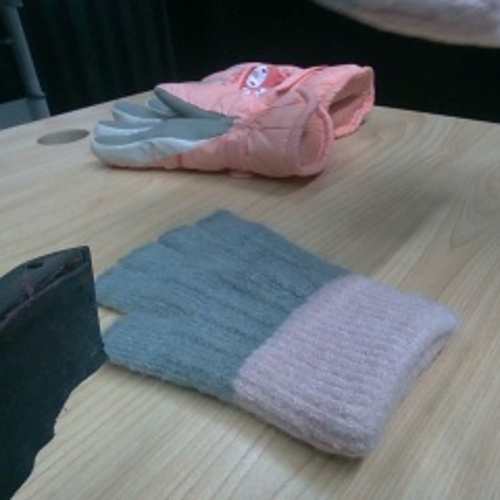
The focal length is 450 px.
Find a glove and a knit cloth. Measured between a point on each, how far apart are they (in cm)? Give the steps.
Glove: pixel (244, 121), depth ≈ 33.3 cm
Knit cloth: pixel (253, 323), depth ≈ 18.3 cm
Offset in the image plane ≈ 12.5 cm
Depth offset = 33.3 − 18.3 = 15.0 cm
Straight-line distance = √(offset in the image plane² + depth offset²) = √(12.5² + 15.0²) = 19.5 cm
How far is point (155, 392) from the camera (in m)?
0.170
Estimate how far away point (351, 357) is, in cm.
15.7
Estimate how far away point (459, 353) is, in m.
0.181
